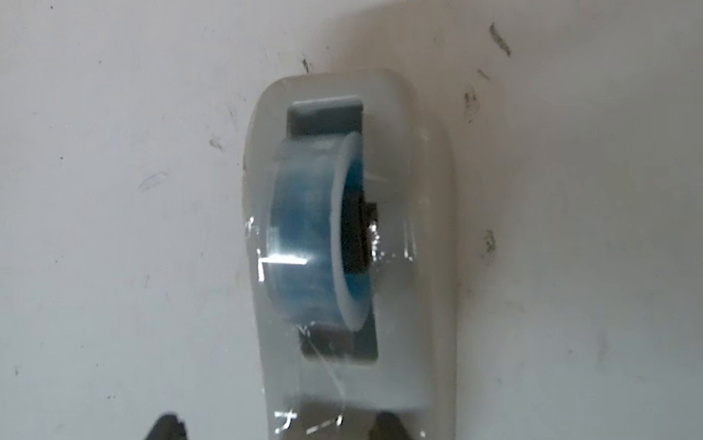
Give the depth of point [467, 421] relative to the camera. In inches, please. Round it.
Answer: approximately 7 inches
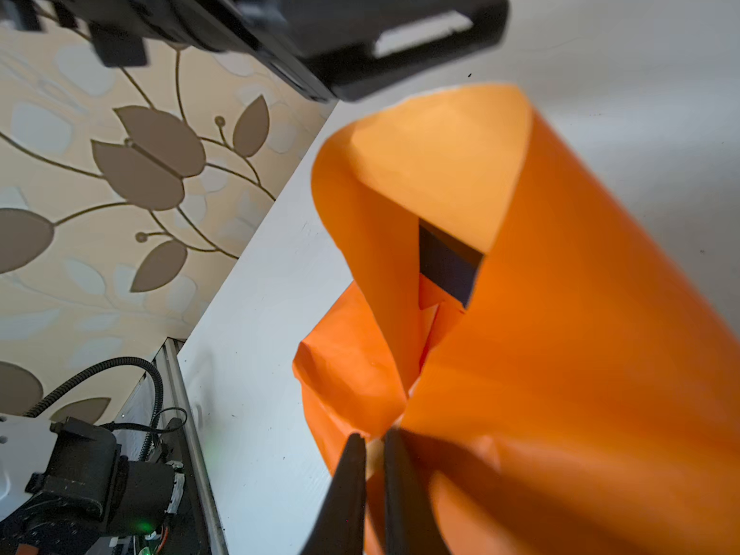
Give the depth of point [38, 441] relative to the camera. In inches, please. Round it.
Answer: approximately 11 inches
